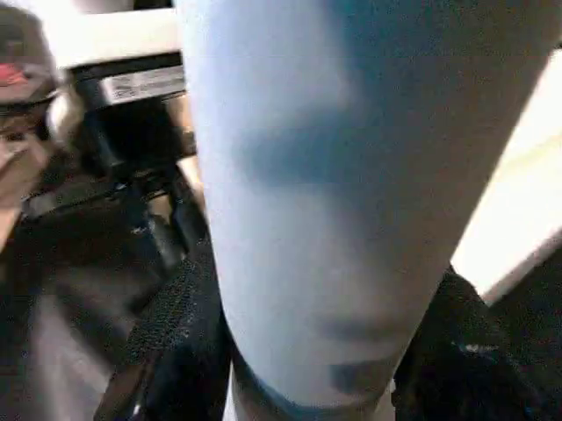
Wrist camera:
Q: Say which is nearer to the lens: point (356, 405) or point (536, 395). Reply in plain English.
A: Checking point (356, 405) against point (536, 395), the one with less depth is point (536, 395).
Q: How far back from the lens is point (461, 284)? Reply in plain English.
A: The distance between the lens and point (461, 284) is 0.074 m.
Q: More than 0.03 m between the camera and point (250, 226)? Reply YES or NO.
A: YES
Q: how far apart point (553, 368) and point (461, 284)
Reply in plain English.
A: A straight line from point (553, 368) to point (461, 284) would be 0.133 m long.
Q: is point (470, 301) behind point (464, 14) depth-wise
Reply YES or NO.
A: YES
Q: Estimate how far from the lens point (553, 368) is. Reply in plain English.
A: The camera is separated from point (553, 368) by 0.158 m.
